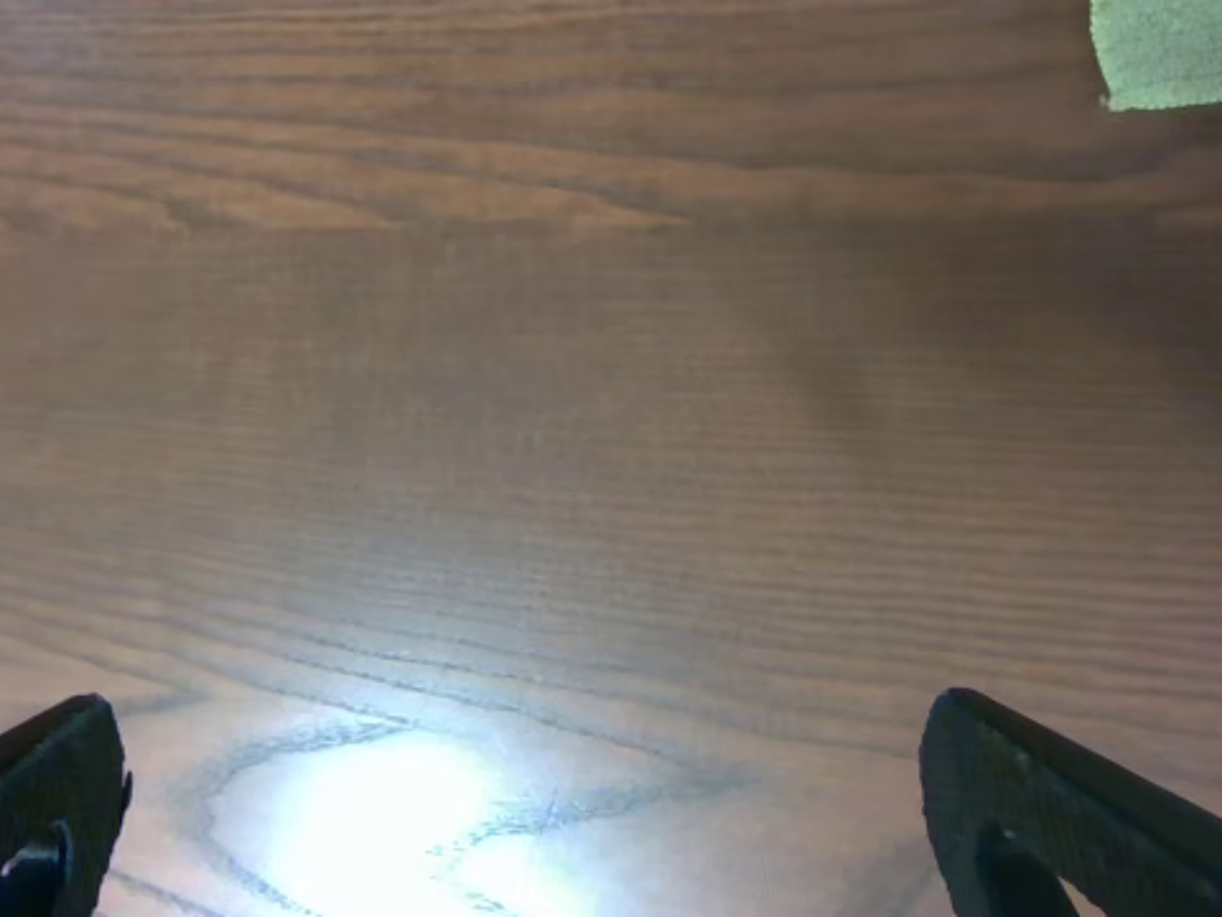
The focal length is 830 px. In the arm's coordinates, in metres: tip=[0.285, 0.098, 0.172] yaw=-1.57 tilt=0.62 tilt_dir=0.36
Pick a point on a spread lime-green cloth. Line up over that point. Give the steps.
Spread lime-green cloth: pixel (1205, 47)
Where the gripper would land: (646, 640)
Gap right in the picture ≈ 0.168 m
Gap up in the picture ≈ 0.178 m
Picture right, in the arm's axes = (cos(yaw), sin(yaw)) = (cos(-1.57), sin(-1.57)) = (0.001, -1.000)
Picture up, in the arm's axes = (-sin(yaw), cos(yaw)) = (1.000, 0.001)
Move = gap right × picture right + gap up × picture up = 0.168 × (0.001, -1.000) + 0.178 × (1.000, 0.001) = (0.178, -0.168) m
New position = tip + move = (0.285, 0.098) + (0.178, -0.168) = (0.463, -0.070) m
Distance to move = √(0.178² + (-0.168)²) = 0.245 m
Already lined up (within 0.02 m)? 0.245 ≥ 0.02, so no
